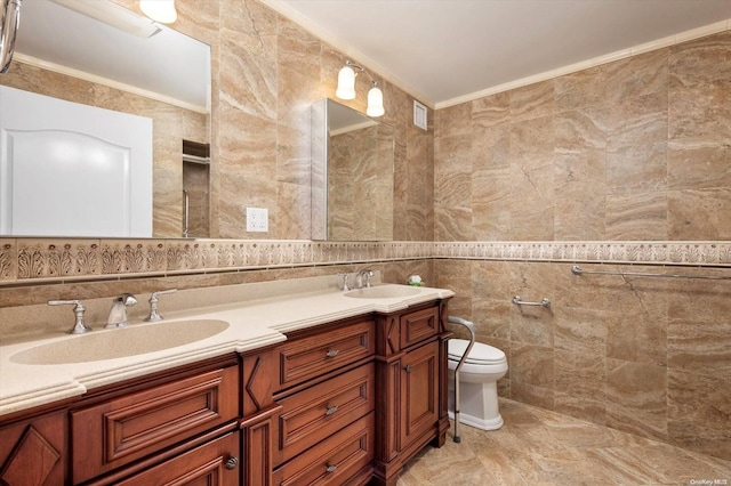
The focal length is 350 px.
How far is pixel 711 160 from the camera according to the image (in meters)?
1.92

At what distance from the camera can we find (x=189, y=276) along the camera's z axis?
55.6 inches

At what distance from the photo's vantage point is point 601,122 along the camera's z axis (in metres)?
2.24

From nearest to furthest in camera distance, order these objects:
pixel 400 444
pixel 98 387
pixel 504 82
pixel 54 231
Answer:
pixel 98 387
pixel 54 231
pixel 400 444
pixel 504 82

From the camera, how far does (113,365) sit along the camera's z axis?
0.77 meters

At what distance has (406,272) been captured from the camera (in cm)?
264

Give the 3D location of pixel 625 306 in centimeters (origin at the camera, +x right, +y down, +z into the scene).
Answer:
(162, 40, 216)

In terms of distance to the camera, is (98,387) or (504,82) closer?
(98,387)

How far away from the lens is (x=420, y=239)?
281 centimetres

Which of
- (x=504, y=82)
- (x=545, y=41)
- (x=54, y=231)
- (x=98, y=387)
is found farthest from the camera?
(x=504, y=82)

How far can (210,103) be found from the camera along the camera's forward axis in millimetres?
1490

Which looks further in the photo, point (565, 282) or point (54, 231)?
point (565, 282)

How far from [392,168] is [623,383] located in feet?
6.63

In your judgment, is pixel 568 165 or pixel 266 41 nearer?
pixel 266 41

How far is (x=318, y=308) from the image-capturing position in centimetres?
146

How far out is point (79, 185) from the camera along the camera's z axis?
114cm

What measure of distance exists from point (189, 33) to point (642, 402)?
123 inches

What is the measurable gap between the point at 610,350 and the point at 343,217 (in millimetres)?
1897

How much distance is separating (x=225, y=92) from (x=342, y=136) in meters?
0.70

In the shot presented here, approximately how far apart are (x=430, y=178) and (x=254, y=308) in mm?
1963

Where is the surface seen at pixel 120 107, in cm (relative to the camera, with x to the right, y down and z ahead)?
(-88, -49, 124)

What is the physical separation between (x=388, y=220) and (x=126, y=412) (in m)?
1.87

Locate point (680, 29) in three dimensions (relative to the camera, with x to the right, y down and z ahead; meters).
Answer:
(1.77, -1.21, 1.95)
